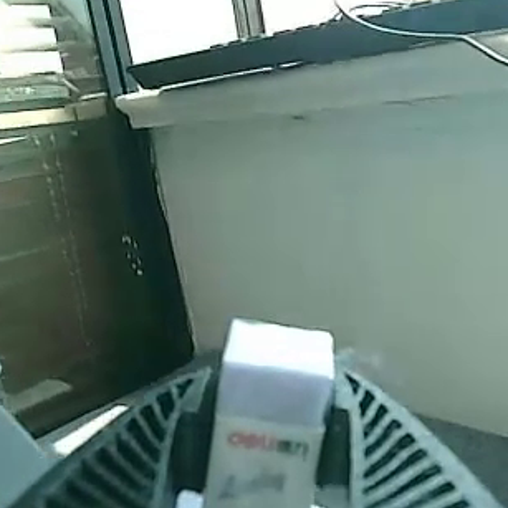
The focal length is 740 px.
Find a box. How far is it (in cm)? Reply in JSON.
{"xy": [273, 397], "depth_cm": 11.1}
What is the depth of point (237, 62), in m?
0.536
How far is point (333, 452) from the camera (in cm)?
11.5
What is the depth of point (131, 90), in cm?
68.5
